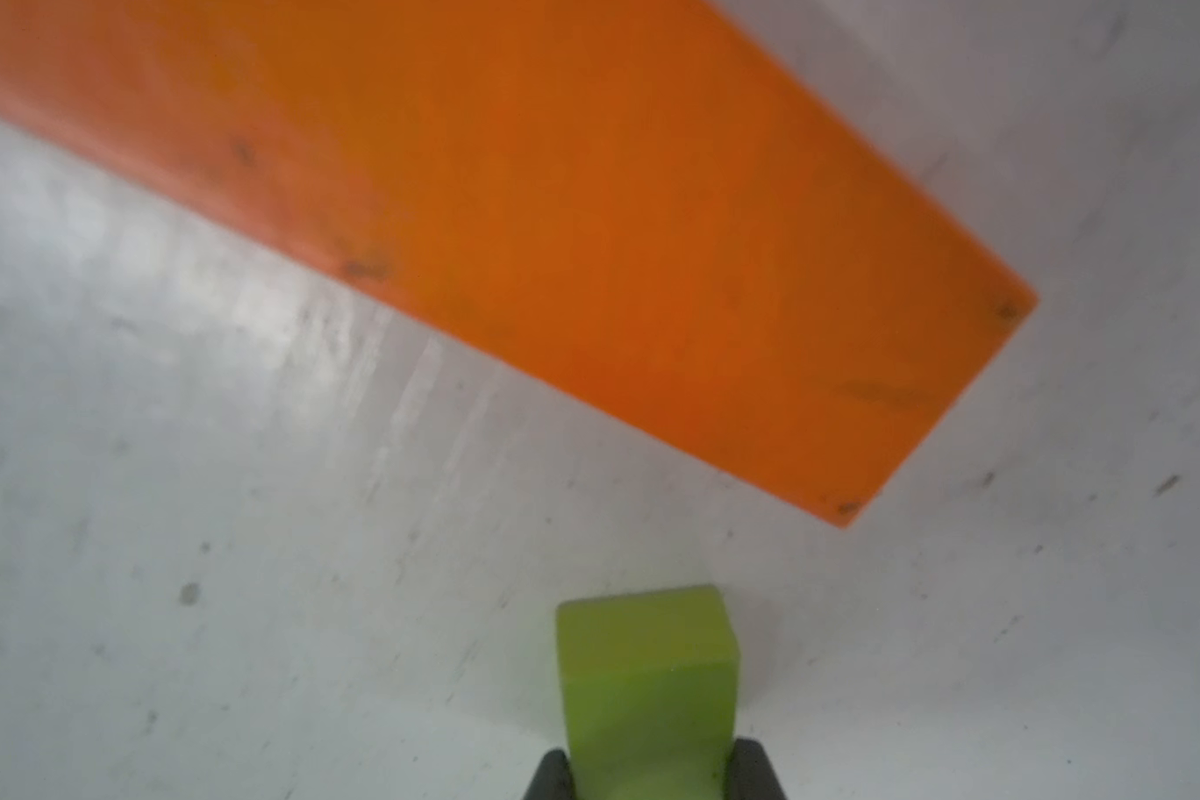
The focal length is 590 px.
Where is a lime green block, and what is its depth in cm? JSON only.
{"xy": [646, 650], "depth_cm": 7.8}
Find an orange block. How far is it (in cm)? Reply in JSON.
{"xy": [762, 310], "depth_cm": 5.5}
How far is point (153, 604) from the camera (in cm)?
7.2
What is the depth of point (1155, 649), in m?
0.114
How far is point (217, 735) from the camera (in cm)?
8.5
